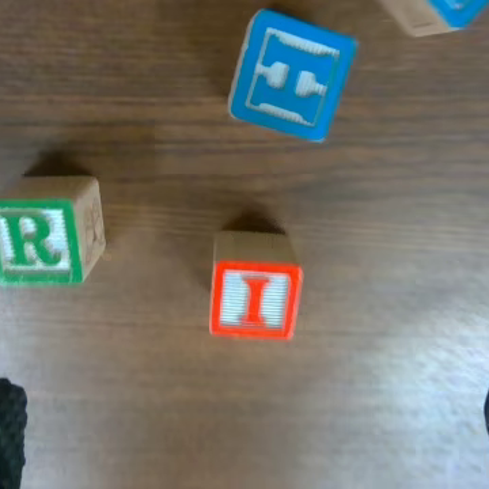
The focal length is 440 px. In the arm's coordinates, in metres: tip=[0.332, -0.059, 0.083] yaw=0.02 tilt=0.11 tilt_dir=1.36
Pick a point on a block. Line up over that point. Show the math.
Block: at (298, 56)
Spot straight below the gripper: (235, 285)
Gap right in the image ≈ 0.017 m
Gap up in the image ≈ 0.072 m
Image right, in the arm's axes = (cos(yaw), sin(yaw)) = (cos(0.02), sin(0.02)) = (1.000, 0.020)
Image up, in the arm's axes = (-sin(yaw), cos(yaw)) = (-0.020, 1.000)
Move = gap right × image right + gap up × image up = 0.017 × (1.000, 0.020) + 0.072 × (-0.020, 1.000) = (0.016, 0.072) m
New position = tip + move = (0.332, -0.059) + (0.016, 0.072) = (0.348, 0.013) m
Length of the move = √(0.016² + 0.072²) = 0.074 m
Already lined up (within 0.02 m)? 0.074 ≥ 0.02, so no
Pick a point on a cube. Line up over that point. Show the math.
Cube: at (258, 270)
Spot straight below the gripper: (235, 285)
Gap right in the image ≈ 0.007 m
Gap up in the image ≈ 0.005 m
Image right, in the arm's axes = (cos(yaw), sin(yaw)) = (cos(0.02), sin(0.02)) = (1.000, 0.020)
Image up, in the arm's axes = (-sin(yaw), cos(yaw)) = (-0.020, 1.000)
Move = gap right × image right + gap up × image up = 0.007 × (1.000, 0.020) + 0.005 × (-0.020, 1.000) = (0.007, 0.005) m
New position = tip + move = (0.332, -0.059) + (0.007, 0.005) = (0.339, -0.054) m
Length of the move = √(0.007² + 0.005²) = 0.009 m
Already lined up (within 0.02 m)? 0.009 < 0.02, so yes
